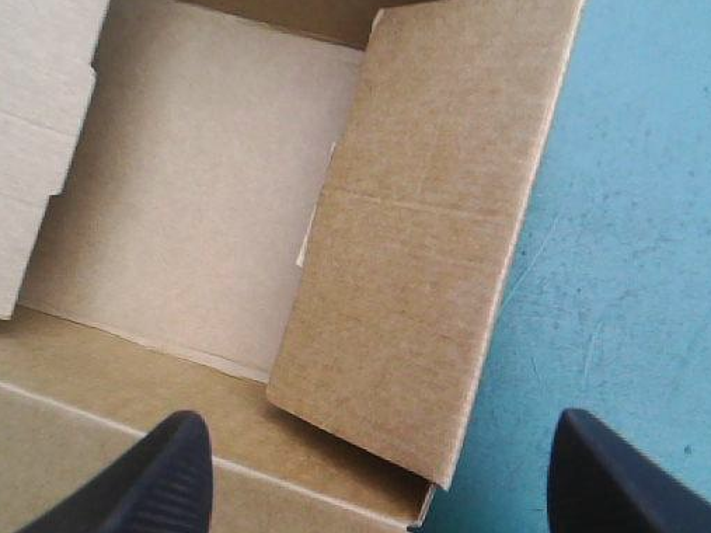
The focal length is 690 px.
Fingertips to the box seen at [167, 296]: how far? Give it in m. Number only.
0.260

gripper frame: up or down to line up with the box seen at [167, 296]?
down

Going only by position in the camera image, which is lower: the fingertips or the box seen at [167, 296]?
the fingertips

